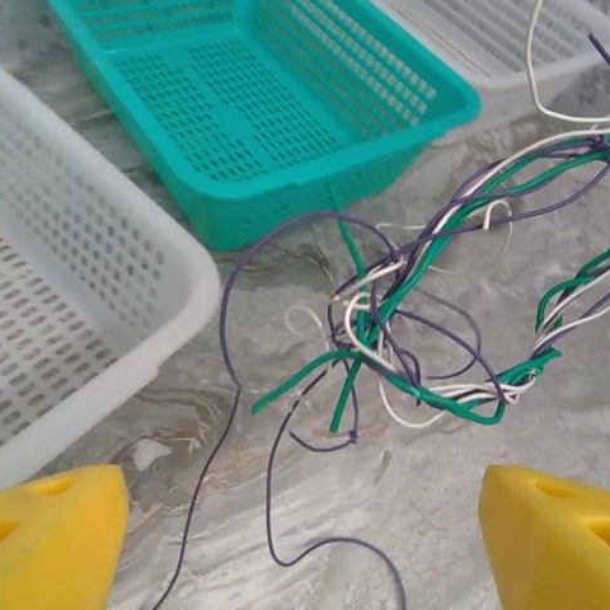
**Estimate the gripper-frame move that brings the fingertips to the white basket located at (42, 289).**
7.0 in to the left, 2.6 in down and 9.6 in forward

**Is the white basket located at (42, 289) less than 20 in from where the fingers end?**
Yes

